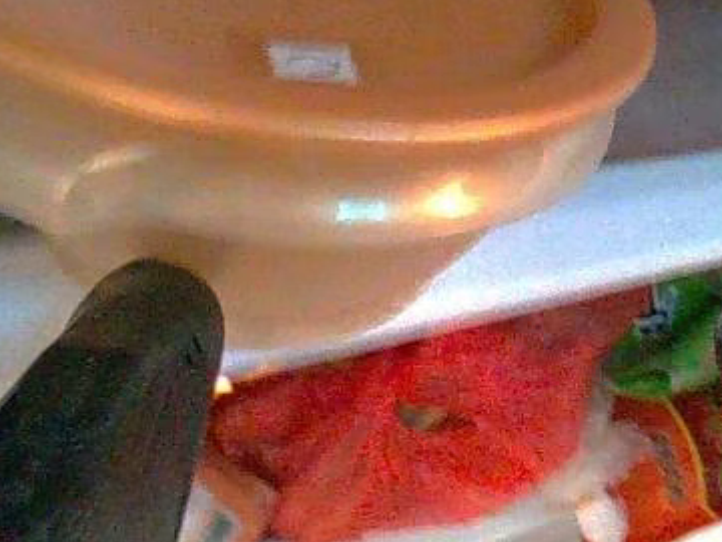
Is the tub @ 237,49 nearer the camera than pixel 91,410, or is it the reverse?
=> pixel 91,410
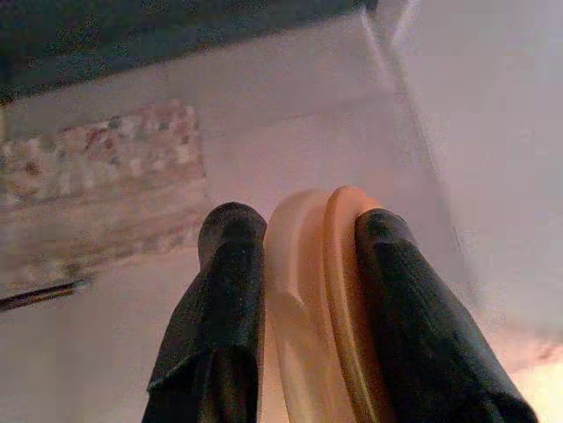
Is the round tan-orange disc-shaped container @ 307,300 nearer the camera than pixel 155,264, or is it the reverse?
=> the round tan-orange disc-shaped container @ 307,300
